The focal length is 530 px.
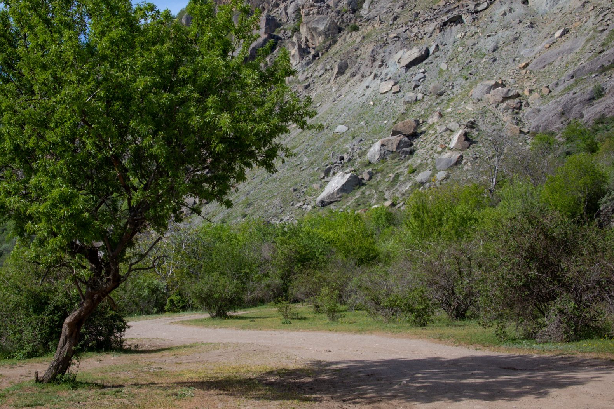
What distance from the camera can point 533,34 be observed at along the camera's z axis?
57796 mm

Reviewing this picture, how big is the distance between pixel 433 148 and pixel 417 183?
515 cm

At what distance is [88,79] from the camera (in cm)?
935

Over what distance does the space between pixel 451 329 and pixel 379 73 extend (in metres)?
56.3

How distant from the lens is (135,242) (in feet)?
40.3

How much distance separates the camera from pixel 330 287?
95.3 feet

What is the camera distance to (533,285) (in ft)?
47.7

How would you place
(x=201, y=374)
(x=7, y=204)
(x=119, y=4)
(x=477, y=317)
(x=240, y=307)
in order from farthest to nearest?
(x=240, y=307) > (x=477, y=317) > (x=201, y=374) > (x=119, y=4) > (x=7, y=204)

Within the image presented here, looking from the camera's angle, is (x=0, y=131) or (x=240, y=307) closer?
(x=0, y=131)

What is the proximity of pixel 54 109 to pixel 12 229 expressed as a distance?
2681 millimetres

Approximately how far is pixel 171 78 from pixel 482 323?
11.2 meters

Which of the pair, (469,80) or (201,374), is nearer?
(201,374)

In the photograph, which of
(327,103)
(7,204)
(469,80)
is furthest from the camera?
(327,103)

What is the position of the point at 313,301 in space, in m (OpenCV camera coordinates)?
(0.24, 5.42, 30.72)

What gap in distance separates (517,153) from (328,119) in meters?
31.3

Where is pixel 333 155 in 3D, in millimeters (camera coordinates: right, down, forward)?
(2966, -5752, 62616)

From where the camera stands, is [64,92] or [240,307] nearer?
[64,92]

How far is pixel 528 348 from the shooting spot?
566 inches

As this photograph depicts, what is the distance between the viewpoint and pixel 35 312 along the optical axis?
1599 cm

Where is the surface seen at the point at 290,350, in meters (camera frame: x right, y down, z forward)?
(-0.53, 4.34, 16.28)

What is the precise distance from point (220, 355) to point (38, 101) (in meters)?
9.51

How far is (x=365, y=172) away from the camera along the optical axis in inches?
2209

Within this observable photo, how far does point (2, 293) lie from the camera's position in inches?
625
